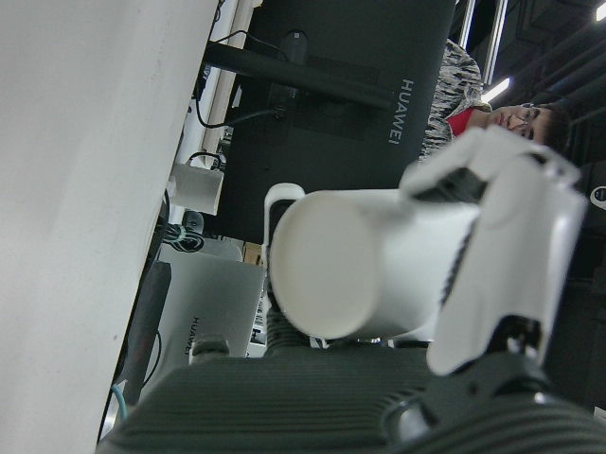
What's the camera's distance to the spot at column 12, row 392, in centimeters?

Estimated at 27.3 cm.

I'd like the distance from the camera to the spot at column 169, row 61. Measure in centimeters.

About 41.0 cm.

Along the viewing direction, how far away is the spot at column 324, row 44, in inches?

Estimated at 28.6 in.

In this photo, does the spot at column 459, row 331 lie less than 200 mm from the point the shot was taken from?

yes

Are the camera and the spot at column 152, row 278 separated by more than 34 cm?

yes

